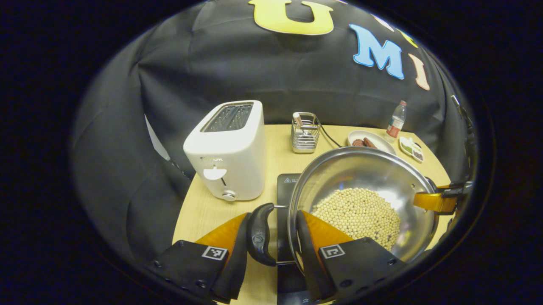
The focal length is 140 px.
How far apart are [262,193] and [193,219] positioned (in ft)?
0.622

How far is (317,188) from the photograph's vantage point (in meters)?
0.212

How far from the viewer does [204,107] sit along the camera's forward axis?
47.9 cm

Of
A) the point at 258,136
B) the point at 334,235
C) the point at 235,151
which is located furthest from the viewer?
the point at 258,136

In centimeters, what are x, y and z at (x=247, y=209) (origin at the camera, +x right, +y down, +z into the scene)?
(-5.4, 14.1, 28.1)

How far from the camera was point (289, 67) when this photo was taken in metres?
0.402

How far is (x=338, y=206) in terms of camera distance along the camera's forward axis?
7.79 inches

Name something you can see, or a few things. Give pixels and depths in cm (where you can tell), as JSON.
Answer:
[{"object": "black induction cooktop", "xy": [286, 190], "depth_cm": 26.5}, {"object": "white toaster", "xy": [228, 150], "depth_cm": 18.7}, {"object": "steel pot", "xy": [360, 173], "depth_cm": 22.9}, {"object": "wire utensil rack", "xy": [305, 132]}]

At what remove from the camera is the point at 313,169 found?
0.621ft

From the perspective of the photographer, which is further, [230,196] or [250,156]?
[230,196]

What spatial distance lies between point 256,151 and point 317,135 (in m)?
0.249

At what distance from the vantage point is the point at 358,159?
0.725ft

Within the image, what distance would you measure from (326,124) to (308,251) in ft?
2.010

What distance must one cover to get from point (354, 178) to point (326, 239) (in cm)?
19.8

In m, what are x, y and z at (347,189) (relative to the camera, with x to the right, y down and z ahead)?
(0.148, 0.078, 0.224)

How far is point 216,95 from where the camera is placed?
0.453 metres

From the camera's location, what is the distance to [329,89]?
1.518 feet

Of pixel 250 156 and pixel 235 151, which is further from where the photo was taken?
pixel 250 156
